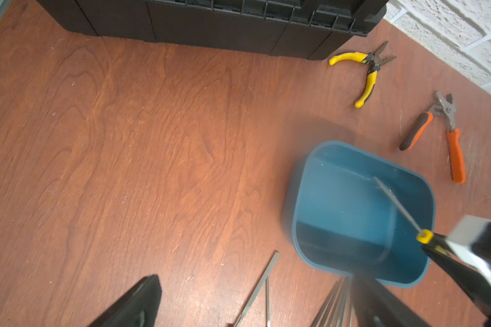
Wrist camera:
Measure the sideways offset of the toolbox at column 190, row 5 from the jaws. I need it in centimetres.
The left-right offset of the toolbox at column 190, row 5 with respect to the end effector is 6.9 centimetres to the left.
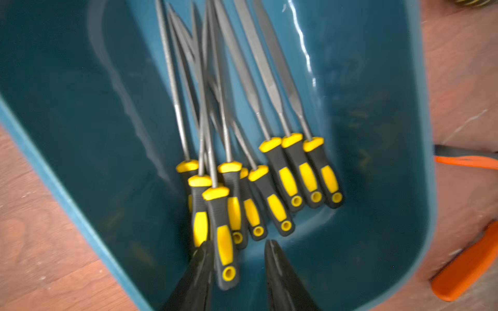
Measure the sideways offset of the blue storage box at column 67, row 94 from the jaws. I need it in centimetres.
The left-right offset of the blue storage box at column 67, row 94 with respect to the end effector is 7.8 centimetres to the left.
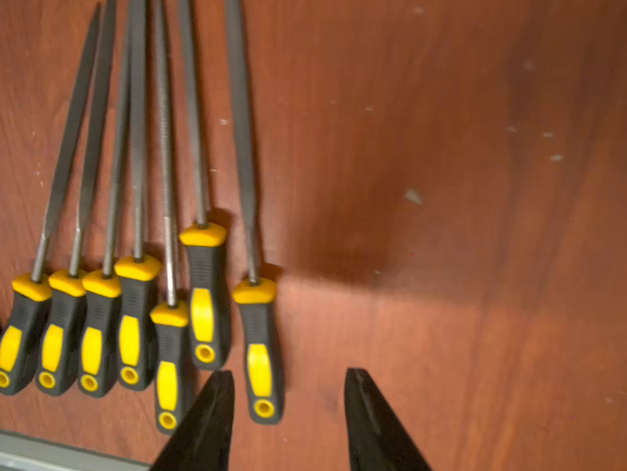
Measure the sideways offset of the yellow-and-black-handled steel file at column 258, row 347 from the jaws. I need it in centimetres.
The left-right offset of the yellow-and-black-handled steel file at column 258, row 347 with respect to the end effector is 1.5 centimetres to the left.
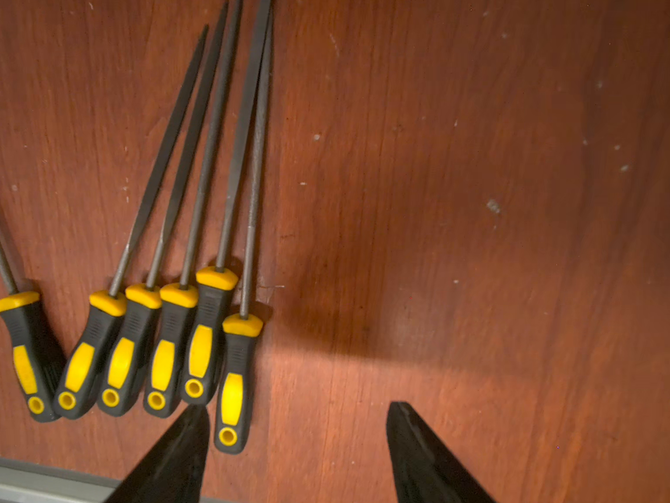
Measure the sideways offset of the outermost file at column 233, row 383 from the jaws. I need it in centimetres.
The left-right offset of the outermost file at column 233, row 383 with respect to the end effector is 3.2 centimetres to the left.
